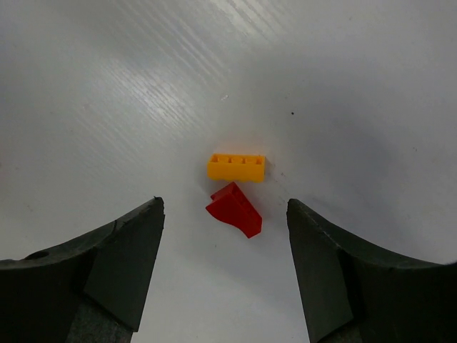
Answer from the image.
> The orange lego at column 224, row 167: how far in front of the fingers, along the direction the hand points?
2 centimeters
